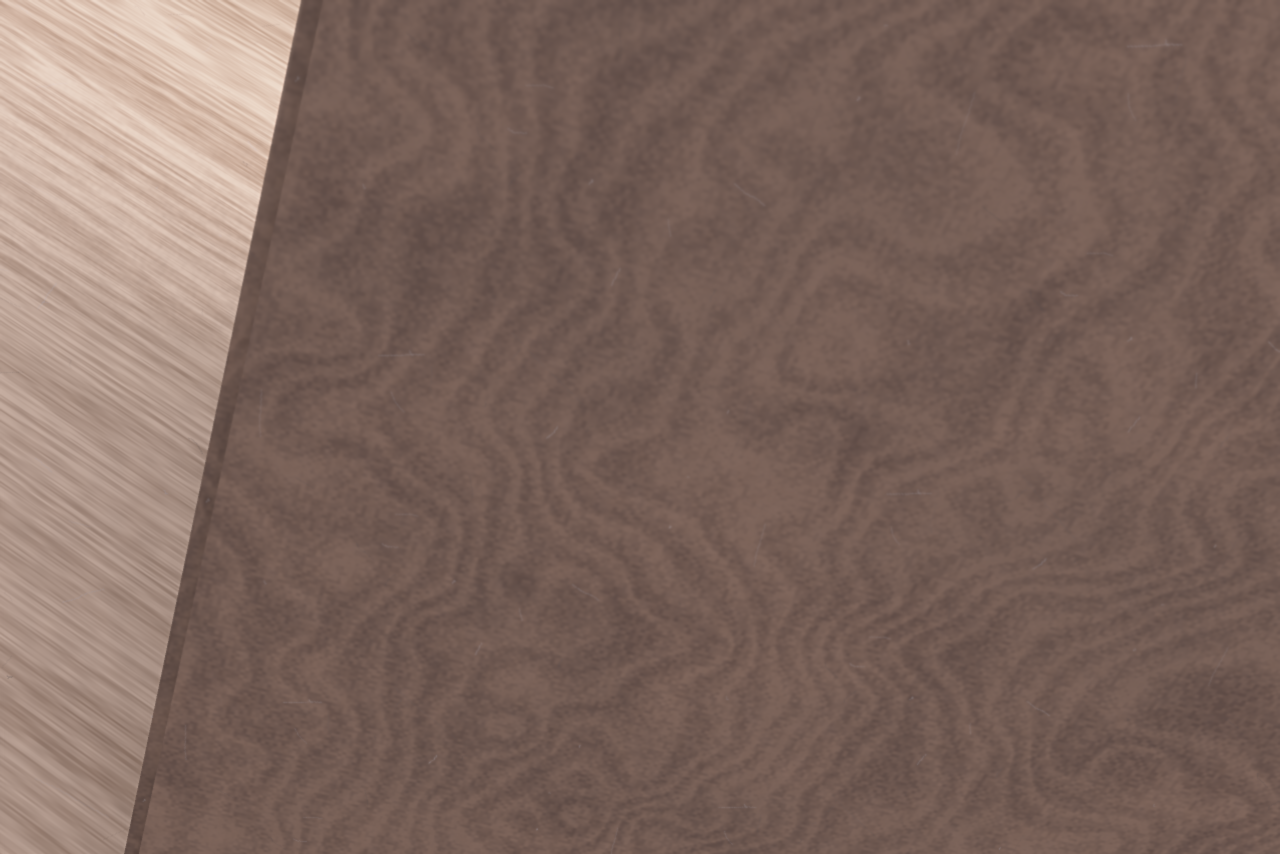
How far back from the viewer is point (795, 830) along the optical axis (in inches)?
14.77

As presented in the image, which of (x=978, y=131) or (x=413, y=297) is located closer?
(x=978, y=131)

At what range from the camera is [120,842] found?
56.8 cm

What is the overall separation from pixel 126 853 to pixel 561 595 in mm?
133

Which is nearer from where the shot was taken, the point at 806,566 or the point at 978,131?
the point at 978,131

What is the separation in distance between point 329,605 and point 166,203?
52.0 cm

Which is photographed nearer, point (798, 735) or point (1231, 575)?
point (1231, 575)

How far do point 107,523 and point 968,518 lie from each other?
1.409ft

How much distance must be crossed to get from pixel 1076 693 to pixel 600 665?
0.09m

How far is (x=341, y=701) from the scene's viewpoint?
0.36m

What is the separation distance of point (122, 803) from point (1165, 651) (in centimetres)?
36.6

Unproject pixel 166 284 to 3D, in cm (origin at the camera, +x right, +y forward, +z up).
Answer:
(-20.2, 77.6, 6.1)

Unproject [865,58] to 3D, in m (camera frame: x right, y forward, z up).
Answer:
(0.033, 0.263, 0.053)

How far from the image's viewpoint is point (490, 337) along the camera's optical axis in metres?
0.30

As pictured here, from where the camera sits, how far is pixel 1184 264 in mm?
283

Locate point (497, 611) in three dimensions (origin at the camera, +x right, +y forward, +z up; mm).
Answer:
(-27, 339, -34)

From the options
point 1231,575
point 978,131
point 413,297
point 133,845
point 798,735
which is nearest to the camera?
point 978,131

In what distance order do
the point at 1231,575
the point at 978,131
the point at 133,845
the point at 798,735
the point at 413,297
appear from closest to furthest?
1. the point at 978,131
2. the point at 413,297
3. the point at 1231,575
4. the point at 798,735
5. the point at 133,845

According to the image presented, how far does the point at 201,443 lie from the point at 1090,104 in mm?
507

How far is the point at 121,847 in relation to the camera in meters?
0.57

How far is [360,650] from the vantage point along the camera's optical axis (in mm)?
348

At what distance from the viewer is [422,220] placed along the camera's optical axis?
0.935 ft

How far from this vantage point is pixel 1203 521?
12.45 inches
